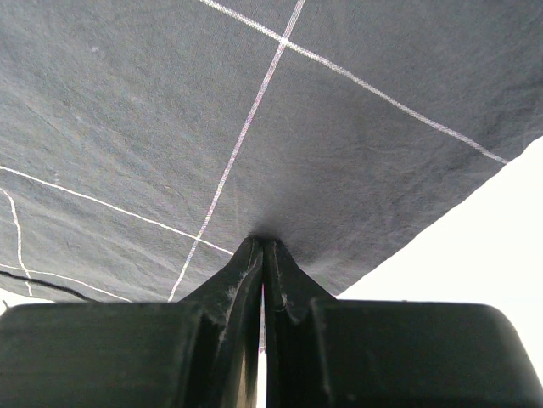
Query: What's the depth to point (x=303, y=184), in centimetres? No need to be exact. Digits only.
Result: 12
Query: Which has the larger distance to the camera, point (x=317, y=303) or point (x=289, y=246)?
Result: point (x=289, y=246)
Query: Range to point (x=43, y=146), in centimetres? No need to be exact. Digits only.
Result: 14
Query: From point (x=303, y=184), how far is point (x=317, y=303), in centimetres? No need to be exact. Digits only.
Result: 9
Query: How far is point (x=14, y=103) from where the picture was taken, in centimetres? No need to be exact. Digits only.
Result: 12
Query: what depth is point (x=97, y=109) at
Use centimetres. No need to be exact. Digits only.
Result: 12
